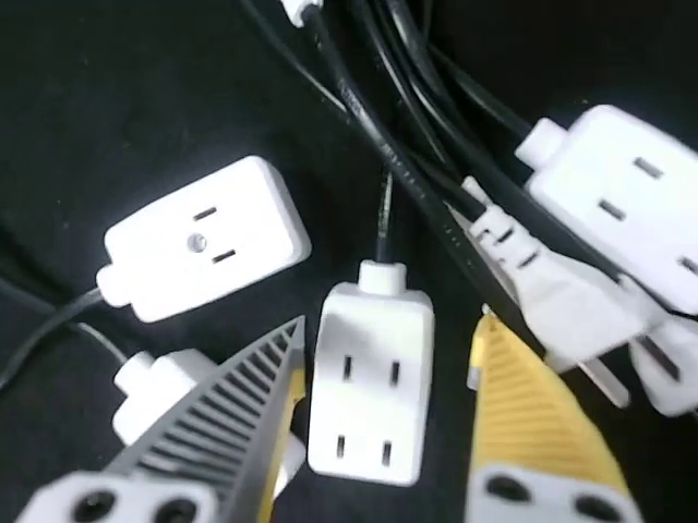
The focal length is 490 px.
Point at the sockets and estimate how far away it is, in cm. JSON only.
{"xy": [366, 392], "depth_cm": 12.6}
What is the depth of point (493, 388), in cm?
10.5
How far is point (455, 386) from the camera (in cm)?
14.3
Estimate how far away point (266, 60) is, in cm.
14.4
